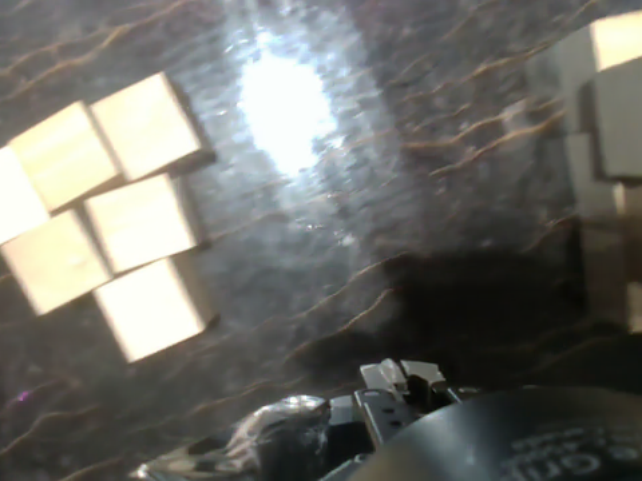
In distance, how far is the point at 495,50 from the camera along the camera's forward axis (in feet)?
1.29

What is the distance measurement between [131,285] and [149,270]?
0.046 ft

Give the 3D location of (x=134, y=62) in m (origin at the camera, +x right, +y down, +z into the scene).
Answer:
(-0.122, -0.117, 0.394)

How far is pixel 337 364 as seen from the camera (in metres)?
0.41

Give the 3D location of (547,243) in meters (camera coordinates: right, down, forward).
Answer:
(0.148, 0.002, 0.405)

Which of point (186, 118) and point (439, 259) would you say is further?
point (439, 259)

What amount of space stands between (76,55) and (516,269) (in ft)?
1.06

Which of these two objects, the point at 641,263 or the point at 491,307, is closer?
the point at 641,263

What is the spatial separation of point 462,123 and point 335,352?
173mm

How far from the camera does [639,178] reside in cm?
31.2

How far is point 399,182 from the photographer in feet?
1.32

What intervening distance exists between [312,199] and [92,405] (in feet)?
0.69

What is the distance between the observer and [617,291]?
0.37m

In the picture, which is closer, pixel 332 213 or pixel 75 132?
pixel 75 132

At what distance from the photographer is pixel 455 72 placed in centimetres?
39.4

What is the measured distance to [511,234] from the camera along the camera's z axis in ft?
1.33

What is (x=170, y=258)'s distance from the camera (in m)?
0.36

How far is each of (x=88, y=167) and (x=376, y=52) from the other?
0.634 ft

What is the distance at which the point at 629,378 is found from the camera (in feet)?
1.36

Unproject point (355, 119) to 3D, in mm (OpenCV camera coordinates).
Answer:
(22, -79, 397)

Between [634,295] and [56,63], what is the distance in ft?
1.25
